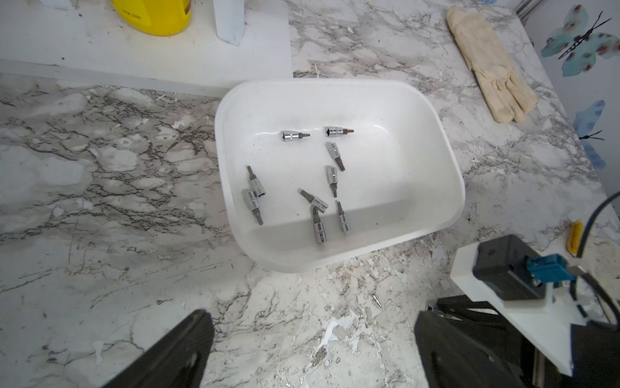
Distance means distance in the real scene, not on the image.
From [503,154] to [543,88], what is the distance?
0.260m

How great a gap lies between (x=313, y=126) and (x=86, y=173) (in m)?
0.227

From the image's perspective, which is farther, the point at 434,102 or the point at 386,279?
the point at 434,102

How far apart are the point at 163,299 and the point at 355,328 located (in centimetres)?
18.4

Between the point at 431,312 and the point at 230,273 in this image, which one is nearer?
the point at 431,312

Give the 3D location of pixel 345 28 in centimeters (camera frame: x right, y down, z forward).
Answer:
(5.3, -25.5, 34.9)

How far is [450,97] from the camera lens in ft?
1.249

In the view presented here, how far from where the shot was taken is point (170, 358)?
0.070 m

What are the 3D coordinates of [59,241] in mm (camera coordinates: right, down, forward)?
(-208, 33, 178)

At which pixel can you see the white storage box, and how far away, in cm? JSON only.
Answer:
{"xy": [446, 161], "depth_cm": 24.9}

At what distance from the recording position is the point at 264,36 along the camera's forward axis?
0.276 meters

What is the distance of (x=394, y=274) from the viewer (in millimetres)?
258

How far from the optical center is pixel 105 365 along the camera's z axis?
166 millimetres

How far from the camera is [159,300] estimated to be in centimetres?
18.6

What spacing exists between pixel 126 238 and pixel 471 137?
48.5 cm

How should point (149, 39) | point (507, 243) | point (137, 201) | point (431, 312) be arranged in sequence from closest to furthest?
point (431, 312), point (507, 243), point (137, 201), point (149, 39)

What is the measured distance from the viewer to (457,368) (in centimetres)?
7.0

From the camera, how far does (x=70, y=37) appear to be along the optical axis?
0.207 meters
